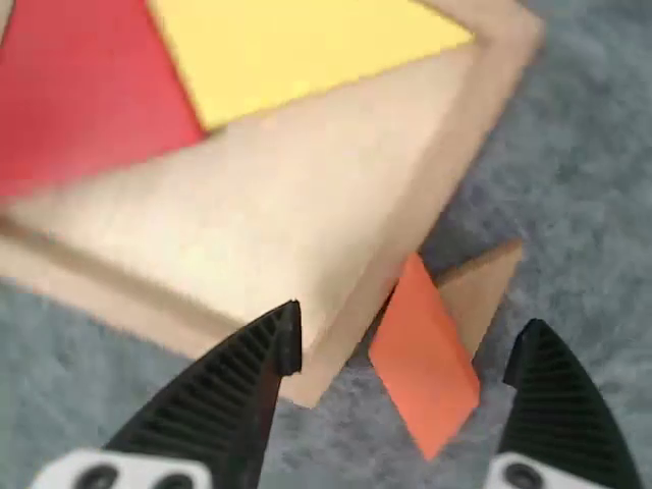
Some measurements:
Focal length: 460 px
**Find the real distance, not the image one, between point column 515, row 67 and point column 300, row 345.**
3.7in

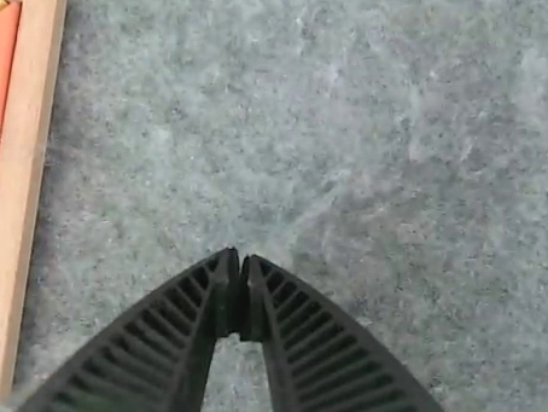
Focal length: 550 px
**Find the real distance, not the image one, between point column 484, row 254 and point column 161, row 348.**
4.6in

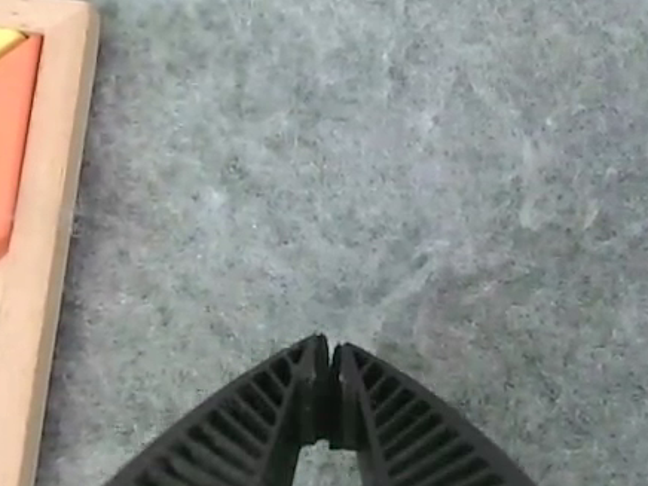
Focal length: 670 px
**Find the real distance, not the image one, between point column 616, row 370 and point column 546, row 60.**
3.4in

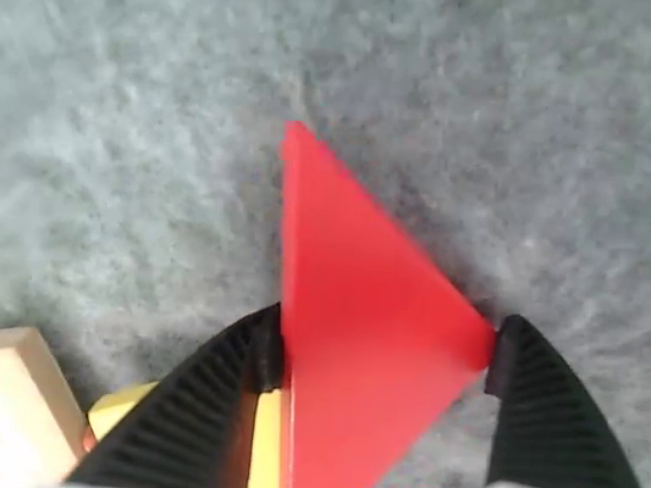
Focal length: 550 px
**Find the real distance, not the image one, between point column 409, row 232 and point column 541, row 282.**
1.2in

